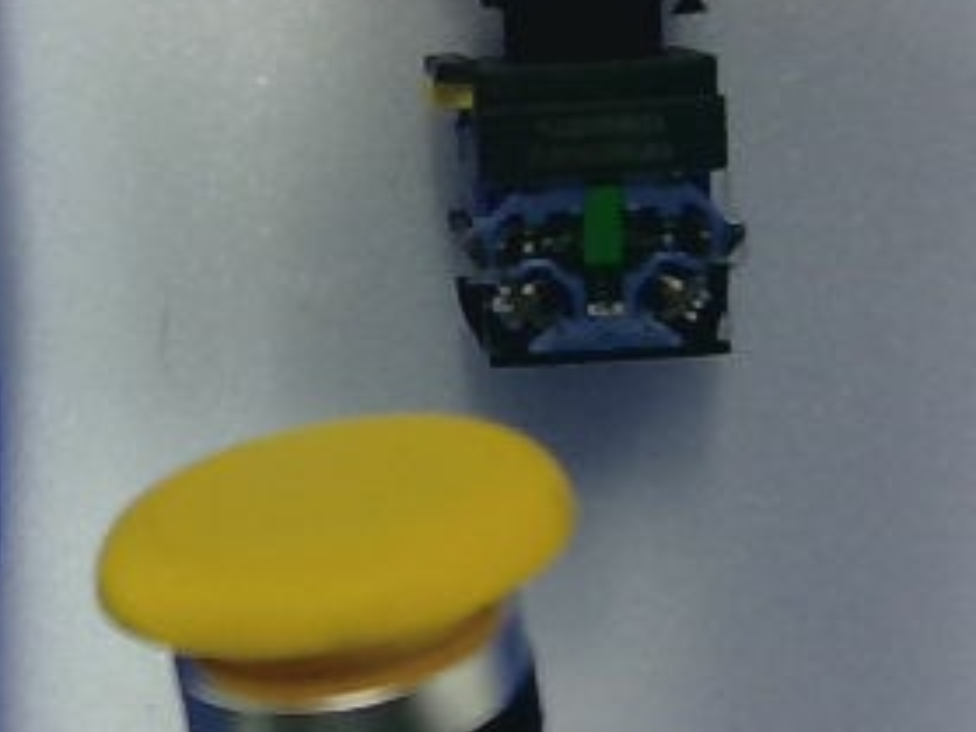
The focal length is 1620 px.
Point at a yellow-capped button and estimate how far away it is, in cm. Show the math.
Position in the image: (355, 544)
Edge pixels: (98, 577), (571, 518)
Span in the image = √((571 - 98)² + (577 - 518)²) = 477 px
Actual span ≈ 4.2 cm
Depth = focal length × actual span / span in the image = 1620 × 4.2 / 477 = 14.3 cm
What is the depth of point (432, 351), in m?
0.245
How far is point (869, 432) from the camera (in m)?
0.245
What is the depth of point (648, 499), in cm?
24.7
